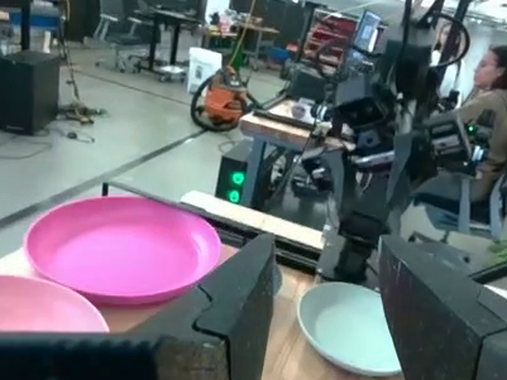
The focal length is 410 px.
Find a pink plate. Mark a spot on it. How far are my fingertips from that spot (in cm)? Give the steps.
Where the fingertips would meet: pixel (332, 254), depth ≈ 11.0 cm
Pink plate: pixel (124, 248), depth ≈ 45.6 cm
Ahead = object depth − fingertip depth = 45.6 − 11.0 = 34.6 cm
Right of the fingertips ≈ -20.0 cm
Down from the fingertips ≈ 5.4 cm
Distance = √(ahead² + right² + down²) = √(34.6² + (-20.0)² + 5.4²) = 40.3 cm
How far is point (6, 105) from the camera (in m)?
3.142
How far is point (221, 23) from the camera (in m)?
5.218
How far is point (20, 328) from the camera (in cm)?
33.1
